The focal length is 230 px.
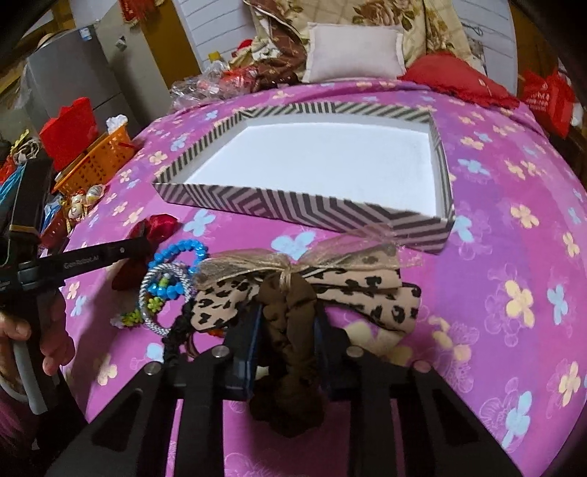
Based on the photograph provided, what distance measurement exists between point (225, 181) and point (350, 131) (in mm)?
188

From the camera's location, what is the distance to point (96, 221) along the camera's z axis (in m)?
0.34

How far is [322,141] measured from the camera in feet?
0.89

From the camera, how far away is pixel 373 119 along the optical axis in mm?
267

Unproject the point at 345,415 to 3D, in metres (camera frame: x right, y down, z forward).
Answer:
(0.034, 0.090, 0.095)

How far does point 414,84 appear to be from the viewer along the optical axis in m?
0.40

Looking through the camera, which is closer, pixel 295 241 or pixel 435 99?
pixel 295 241

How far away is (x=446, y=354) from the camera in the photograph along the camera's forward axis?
3.84 inches

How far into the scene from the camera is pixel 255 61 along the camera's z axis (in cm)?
72.5

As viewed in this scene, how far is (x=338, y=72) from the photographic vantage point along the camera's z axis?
62.2cm

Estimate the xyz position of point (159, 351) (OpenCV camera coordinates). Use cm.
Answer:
(-9.8, 7.9, 14.5)

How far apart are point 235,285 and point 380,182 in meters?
0.16

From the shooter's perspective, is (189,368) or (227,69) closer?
(189,368)

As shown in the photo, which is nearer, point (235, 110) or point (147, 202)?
point (147, 202)

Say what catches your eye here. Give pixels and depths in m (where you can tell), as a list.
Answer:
- bare white floor (318,159): 0.246 m
- dark brown fabric scrunchie (290,330): 0.105 m
- silver twisted bangle (165,294)

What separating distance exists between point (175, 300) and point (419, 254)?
0.651 feet

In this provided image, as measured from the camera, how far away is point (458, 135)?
0.761 feet

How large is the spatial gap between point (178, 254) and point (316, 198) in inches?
5.65
